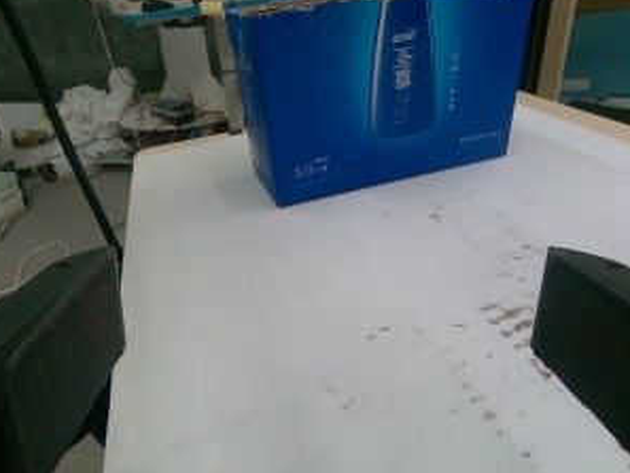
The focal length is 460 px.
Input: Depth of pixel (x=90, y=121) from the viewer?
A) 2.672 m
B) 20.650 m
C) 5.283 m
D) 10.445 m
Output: A
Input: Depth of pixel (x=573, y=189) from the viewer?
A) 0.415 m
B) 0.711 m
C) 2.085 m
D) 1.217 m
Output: A
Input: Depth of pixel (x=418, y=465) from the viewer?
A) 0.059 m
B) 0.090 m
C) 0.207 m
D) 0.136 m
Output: C
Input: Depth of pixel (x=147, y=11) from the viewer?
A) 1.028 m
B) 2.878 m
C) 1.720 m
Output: C
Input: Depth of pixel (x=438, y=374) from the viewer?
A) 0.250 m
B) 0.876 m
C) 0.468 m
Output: A
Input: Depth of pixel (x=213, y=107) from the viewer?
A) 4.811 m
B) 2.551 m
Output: B
